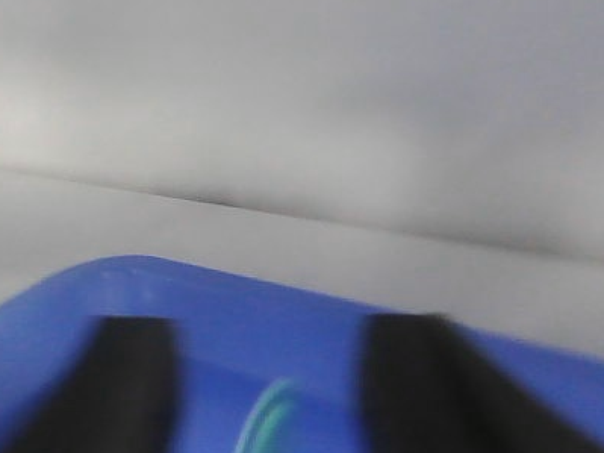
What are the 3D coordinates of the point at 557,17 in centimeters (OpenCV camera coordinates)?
(12.0, -9.9, 35.4)

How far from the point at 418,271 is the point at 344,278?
1.55 inches

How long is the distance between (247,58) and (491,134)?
15.1 centimetres

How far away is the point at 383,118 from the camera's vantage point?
418mm

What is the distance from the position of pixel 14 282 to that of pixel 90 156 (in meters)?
0.153

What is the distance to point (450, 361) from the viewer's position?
9.6cm

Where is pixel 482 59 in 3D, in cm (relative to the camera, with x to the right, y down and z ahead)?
(9.1, -8.5, 37.9)

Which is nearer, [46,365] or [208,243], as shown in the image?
[46,365]

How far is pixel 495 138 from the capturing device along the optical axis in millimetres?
392

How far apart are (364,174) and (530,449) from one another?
0.365 metres

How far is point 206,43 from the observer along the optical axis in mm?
454

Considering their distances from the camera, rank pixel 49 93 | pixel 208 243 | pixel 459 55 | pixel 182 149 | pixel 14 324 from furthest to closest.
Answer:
pixel 49 93 > pixel 182 149 > pixel 208 243 > pixel 459 55 > pixel 14 324

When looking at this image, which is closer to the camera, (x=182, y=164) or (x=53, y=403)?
(x=53, y=403)

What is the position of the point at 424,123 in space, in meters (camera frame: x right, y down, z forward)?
(0.067, -0.056, 0.407)

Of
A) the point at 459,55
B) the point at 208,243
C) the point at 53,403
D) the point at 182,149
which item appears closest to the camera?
the point at 53,403

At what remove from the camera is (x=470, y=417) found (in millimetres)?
84

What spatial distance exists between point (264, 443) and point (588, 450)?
0.421 feet

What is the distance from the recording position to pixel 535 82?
37.1cm

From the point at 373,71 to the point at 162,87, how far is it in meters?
0.151

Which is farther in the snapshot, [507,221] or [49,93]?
[49,93]

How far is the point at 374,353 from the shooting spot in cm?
10.0

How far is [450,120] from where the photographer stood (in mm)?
400

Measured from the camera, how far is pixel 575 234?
392 millimetres
